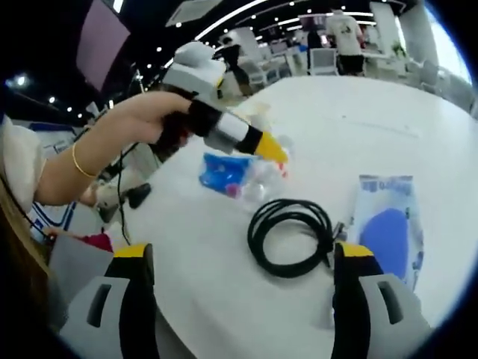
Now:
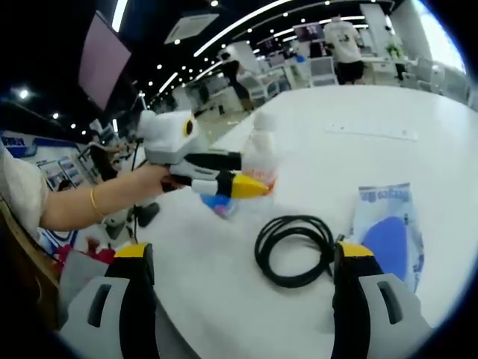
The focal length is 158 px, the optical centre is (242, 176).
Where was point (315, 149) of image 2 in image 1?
[315, 134]
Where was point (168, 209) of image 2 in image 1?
[160, 190]
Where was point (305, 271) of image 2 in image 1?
[301, 260]
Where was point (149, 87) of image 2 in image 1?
[148, 70]
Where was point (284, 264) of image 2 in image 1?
[279, 251]
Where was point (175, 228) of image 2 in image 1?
[166, 209]
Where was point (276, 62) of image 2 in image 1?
[278, 50]
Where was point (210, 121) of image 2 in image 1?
hidden
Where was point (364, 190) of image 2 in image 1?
[365, 179]
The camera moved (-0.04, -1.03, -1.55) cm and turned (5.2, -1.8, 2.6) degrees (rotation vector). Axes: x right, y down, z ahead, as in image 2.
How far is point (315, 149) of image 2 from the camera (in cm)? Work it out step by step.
Match in image 1: (315, 134)
Lens distortion: too large to triangulate
Depth by eye ≈ 35.5 cm
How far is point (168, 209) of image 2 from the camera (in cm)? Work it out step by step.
Match in image 1: (160, 190)
Lens distortion: too large to triangulate
Depth by eye ≈ 43.1 cm
